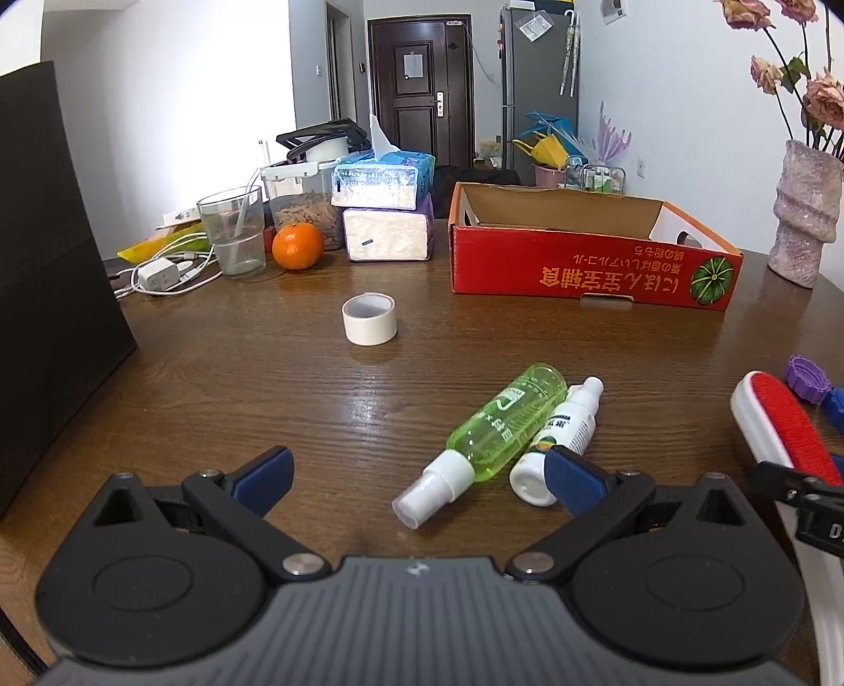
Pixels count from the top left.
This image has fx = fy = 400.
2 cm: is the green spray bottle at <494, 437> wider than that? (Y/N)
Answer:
Y
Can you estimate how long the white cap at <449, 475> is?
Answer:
4.4 cm
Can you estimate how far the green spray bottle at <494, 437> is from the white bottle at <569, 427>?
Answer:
4.2 cm
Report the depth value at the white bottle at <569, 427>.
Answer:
19.7 cm
